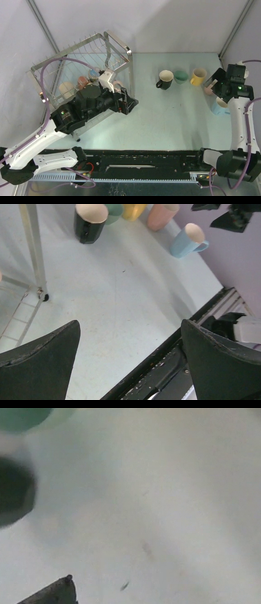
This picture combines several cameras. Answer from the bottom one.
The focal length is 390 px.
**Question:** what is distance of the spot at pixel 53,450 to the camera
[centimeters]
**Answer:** around 42.9cm

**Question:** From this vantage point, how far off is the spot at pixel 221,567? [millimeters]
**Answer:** around 358mm

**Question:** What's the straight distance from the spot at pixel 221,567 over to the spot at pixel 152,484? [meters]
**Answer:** around 0.103m

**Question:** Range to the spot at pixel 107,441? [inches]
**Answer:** around 15.7in

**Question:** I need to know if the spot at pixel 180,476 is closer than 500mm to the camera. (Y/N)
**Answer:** Y

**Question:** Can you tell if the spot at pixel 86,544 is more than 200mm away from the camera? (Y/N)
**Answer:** Y

